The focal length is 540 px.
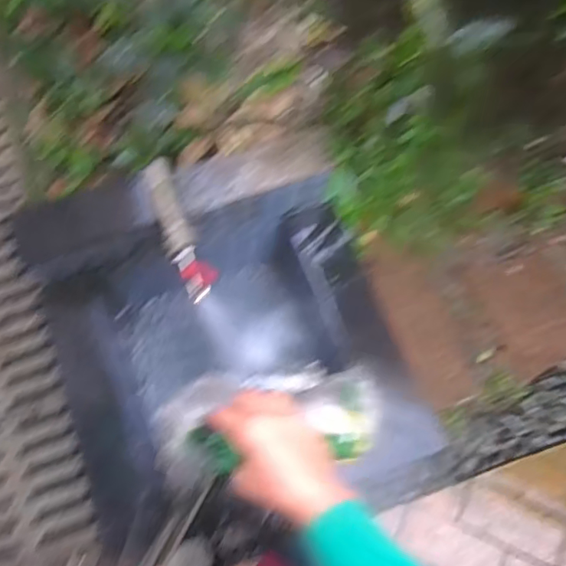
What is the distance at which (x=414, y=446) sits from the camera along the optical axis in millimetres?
1236

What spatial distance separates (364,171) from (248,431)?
1.082 meters

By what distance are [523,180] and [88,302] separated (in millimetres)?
1124

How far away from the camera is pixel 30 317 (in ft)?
4.194

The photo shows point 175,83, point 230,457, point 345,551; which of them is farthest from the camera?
point 175,83

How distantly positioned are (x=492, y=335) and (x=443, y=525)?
0.476 m

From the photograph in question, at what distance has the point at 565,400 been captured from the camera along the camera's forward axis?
1.318m

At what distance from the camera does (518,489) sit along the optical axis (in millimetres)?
1251

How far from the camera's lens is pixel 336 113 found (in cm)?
148.7

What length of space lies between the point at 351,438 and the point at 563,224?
115.9cm

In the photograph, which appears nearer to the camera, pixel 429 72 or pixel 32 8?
pixel 429 72

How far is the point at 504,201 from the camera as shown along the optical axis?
4.651 ft

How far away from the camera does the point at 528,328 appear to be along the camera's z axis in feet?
4.581

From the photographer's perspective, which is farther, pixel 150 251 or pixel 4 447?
pixel 4 447

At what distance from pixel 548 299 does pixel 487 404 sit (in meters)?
0.326

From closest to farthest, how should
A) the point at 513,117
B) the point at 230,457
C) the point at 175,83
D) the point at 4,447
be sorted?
the point at 230,457 → the point at 175,83 → the point at 4,447 → the point at 513,117

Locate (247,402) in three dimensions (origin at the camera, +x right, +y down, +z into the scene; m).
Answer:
(-0.033, 0.110, 0.494)

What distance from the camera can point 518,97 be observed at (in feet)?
4.949

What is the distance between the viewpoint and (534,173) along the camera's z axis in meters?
1.455

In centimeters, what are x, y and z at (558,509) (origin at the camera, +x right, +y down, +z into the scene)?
(60.7, 50.3, 123.9)

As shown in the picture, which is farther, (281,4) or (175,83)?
(281,4)

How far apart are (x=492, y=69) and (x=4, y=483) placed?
1598mm

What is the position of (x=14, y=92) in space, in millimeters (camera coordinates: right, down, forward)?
(-733, -519, 1429)
